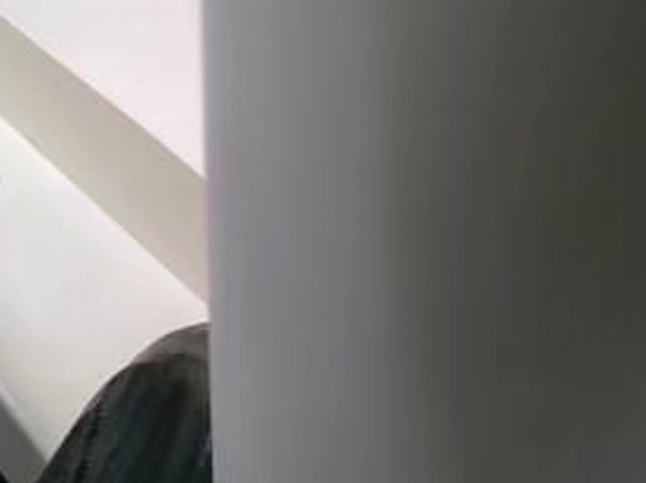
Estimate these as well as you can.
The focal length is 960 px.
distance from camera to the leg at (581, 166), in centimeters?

I'd estimate 4.8 centimeters.

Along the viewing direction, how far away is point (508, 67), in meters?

Estimated at 0.046 meters.

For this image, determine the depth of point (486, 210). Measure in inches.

Depth: 2.0 inches.

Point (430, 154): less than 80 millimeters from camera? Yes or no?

yes

